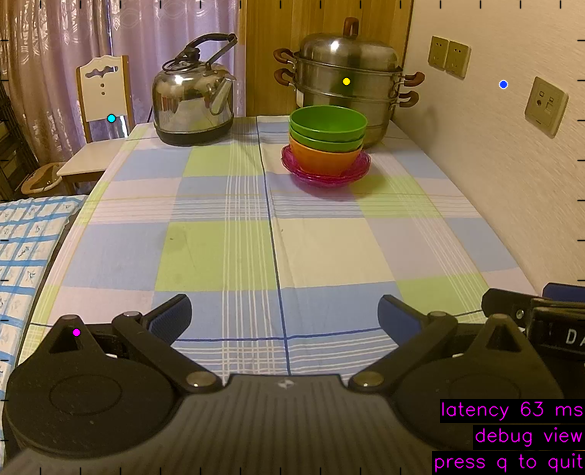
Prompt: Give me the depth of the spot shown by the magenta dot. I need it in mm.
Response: 68 mm

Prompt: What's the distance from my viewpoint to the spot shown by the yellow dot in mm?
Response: 567 mm

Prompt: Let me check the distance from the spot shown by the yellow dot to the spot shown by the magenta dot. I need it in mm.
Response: 654 mm

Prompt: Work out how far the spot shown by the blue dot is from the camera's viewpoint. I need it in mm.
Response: 408 mm

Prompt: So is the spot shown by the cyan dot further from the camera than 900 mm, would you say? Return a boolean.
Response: true

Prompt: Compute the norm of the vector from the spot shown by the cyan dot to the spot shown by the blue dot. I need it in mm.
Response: 1903 mm

